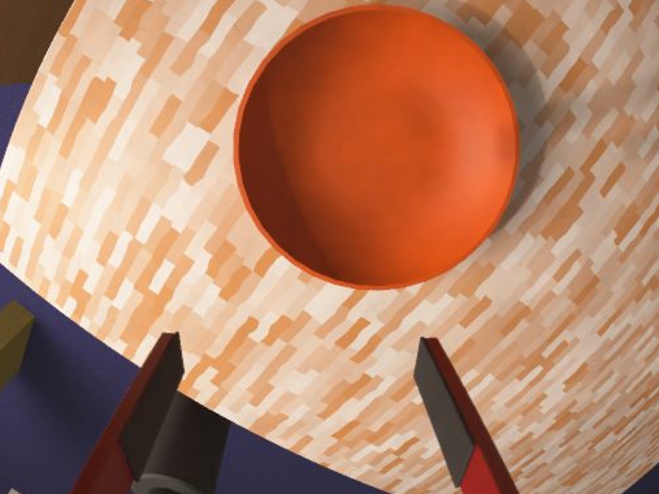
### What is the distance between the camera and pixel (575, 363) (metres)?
About 0.306 metres.

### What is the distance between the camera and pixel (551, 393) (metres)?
About 0.319 metres.

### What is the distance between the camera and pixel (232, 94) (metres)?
About 0.219 metres.

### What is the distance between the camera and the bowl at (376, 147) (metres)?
About 0.230 metres.

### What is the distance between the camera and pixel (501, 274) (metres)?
About 0.269 metres.

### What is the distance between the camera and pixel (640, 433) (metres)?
About 0.364 metres.

